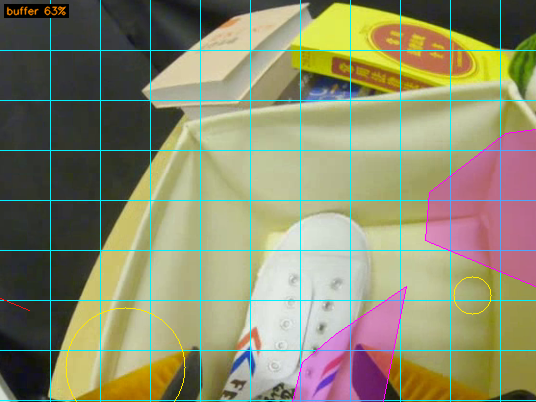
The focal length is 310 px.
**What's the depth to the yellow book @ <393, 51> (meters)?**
Depth: 0.296 metres.

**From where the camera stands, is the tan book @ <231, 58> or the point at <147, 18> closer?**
The tan book @ <231, 58> is closer to the camera.

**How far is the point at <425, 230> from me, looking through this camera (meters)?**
0.232 metres or so.

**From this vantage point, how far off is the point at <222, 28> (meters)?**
0.479 metres.

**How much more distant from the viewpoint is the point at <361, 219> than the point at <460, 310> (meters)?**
Something like 0.057 metres.

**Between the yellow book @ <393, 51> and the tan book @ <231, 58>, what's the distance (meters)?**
Close to 0.194 metres.

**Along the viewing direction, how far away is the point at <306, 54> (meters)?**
Close to 0.320 metres.

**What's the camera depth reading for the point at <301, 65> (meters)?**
Looks like 0.338 metres.

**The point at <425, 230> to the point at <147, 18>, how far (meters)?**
roughly 0.838 metres

